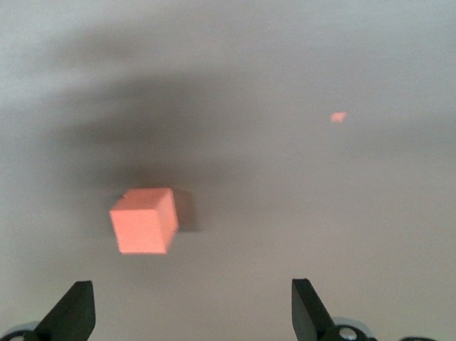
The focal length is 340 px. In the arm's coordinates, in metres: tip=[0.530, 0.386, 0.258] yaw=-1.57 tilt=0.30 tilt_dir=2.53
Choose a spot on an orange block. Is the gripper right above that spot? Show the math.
Orange block: pixel (145, 221)
Where the gripper would land: (242, 135)
Gap right in the image ~ -0.101 m
Gap up in the image ~ -0.081 m
Image right, in the arm's axes = (cos(yaw), sin(yaw)) = (cos(-1.57), sin(-1.57)) = (0.001, -1.000)
Image up, in the arm's axes = (-sin(yaw), cos(yaw)) = (1.000, 0.001)
Move = gap right * image right + gap up * image up = -0.101 * (0.001, -1.000) + (-0.081) * (1.000, 0.001) = (-0.081, 0.101) m
Goal = tip + move = (0.530, 0.386) + (-0.081, 0.101) = (0.449, 0.487) m
Distance to move = sqrt((-0.081)**2 + 0.101**2) = 0.129 m
Lined up (within 0.02 m)? 0.129 >= 0.02, so no
